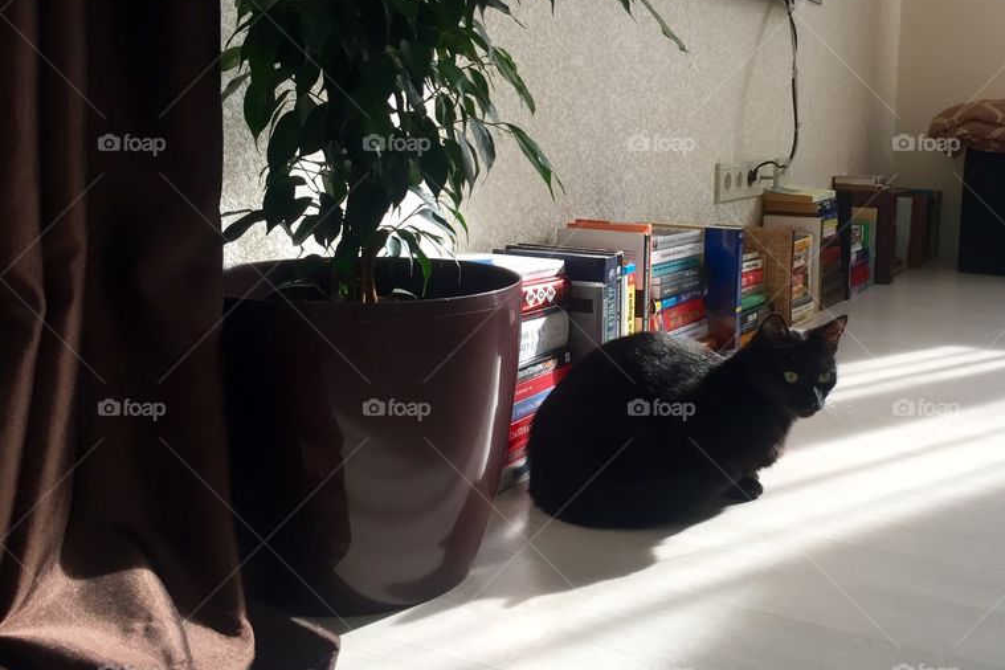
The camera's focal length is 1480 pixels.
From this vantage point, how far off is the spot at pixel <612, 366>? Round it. About 6 ft
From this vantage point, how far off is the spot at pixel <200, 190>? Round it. About 4 ft
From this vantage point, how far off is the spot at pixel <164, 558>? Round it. About 4 ft
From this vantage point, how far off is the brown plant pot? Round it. About 4 ft
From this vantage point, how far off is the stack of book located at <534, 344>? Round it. About 6 ft
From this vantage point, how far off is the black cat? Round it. About 5 ft
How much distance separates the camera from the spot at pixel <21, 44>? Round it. About 4 ft
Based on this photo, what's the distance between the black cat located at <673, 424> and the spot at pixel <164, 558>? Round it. About 2 ft
